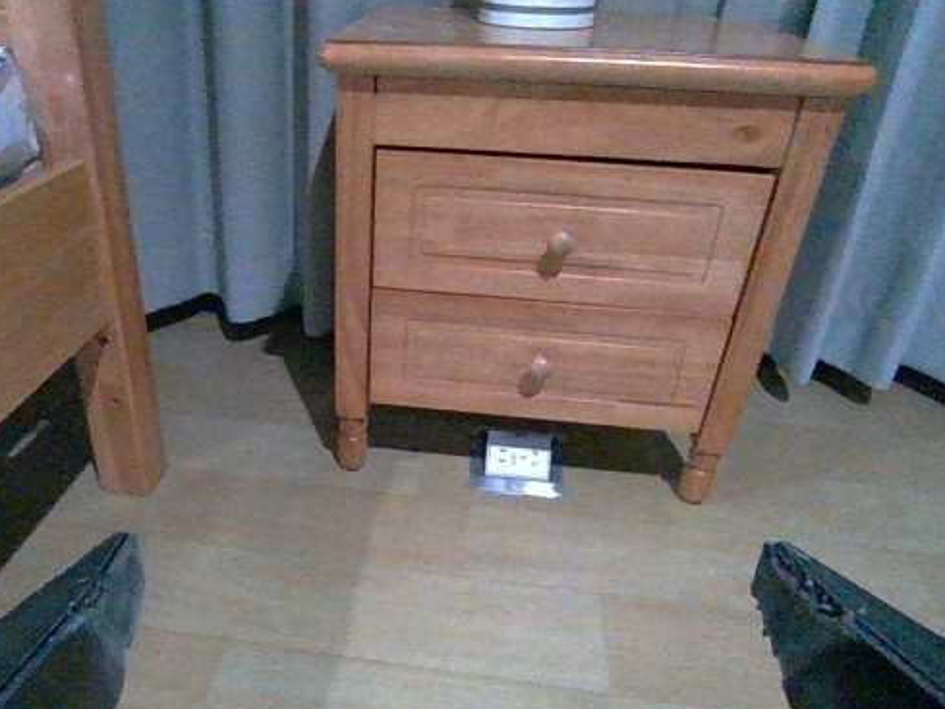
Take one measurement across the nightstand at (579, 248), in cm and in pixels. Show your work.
Physical size ≈ 44.4 cm
Edges: (338, 225), (792, 269)
Size in the image = √((792 − 338)² + (269 − 225)²) = 456 px
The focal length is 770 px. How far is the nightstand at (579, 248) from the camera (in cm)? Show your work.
Depth = focal length × physical size / size in the image = 770 × 44.4 / 456 = 75.0 cm
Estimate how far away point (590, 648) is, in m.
0.726
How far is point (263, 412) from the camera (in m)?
1.062
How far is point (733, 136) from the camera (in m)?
0.686
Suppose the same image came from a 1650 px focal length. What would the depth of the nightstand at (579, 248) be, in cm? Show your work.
Depth = focal length × physical size / size in the image = 1650 × 44.4 / 456 = 160.7 cm
